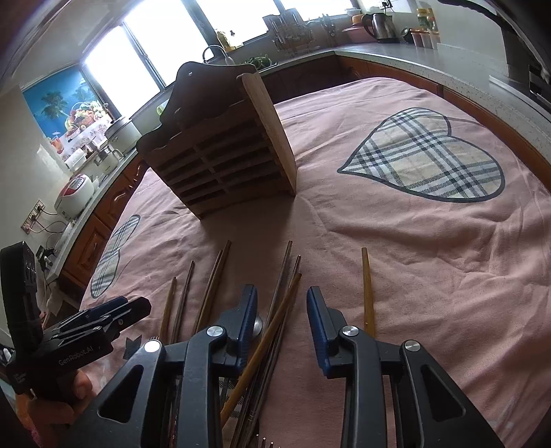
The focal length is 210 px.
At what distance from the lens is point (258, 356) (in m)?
0.128

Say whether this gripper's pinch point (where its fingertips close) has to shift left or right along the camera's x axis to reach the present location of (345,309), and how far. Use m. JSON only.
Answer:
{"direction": "right", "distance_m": 0.043}

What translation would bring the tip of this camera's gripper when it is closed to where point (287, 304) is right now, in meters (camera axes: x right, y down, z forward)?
(0.004, 0.013, 0.022)

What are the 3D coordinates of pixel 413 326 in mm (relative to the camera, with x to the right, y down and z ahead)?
(82, 56, 104)

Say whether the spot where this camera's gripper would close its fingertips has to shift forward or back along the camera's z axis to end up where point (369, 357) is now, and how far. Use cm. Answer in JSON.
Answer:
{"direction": "back", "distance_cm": 6.6}

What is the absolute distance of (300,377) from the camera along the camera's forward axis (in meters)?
0.115

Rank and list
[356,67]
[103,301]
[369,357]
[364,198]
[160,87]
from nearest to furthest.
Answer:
[369,357]
[364,198]
[103,301]
[356,67]
[160,87]

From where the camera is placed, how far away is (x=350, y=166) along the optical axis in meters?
0.224

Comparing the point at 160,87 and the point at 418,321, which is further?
the point at 160,87

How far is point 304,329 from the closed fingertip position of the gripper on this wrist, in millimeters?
32

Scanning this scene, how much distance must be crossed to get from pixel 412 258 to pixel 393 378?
96 mm

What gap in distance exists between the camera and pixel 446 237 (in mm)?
126

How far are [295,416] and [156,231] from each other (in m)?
0.321

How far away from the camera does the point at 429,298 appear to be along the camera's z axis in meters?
0.109

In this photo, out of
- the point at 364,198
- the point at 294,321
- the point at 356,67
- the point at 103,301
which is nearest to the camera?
the point at 294,321

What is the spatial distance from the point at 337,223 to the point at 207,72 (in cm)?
21.4

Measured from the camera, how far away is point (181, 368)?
0.065 metres

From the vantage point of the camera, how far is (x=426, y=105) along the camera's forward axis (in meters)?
0.234

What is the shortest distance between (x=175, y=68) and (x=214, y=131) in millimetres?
2138

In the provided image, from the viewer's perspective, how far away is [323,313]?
9.4 centimetres

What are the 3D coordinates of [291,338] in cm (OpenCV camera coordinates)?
(0.8, 7.0, 13.5)

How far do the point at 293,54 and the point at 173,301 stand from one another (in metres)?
1.657

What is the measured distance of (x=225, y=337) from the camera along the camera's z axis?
7.8 cm

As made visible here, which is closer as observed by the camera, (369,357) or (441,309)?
(369,357)

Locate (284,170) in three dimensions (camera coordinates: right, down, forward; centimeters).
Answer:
(0.5, -6.6, 20.8)

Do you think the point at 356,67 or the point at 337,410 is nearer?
the point at 337,410

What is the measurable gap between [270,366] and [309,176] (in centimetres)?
20.0
